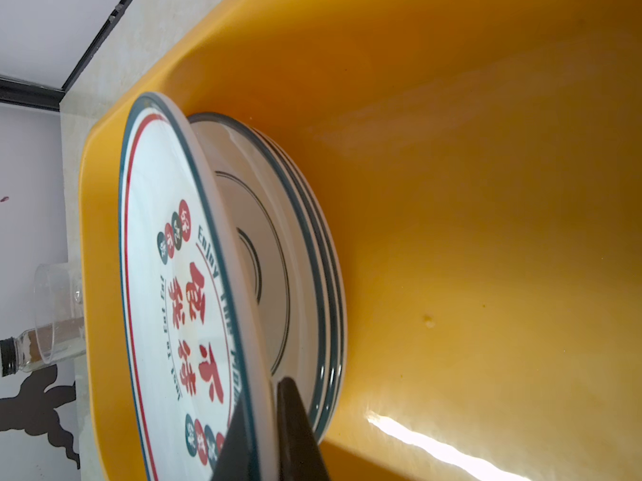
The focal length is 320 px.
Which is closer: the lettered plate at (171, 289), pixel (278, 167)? Pixel (278, 167)
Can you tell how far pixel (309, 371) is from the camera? 5.0 in
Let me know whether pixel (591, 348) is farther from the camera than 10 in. No
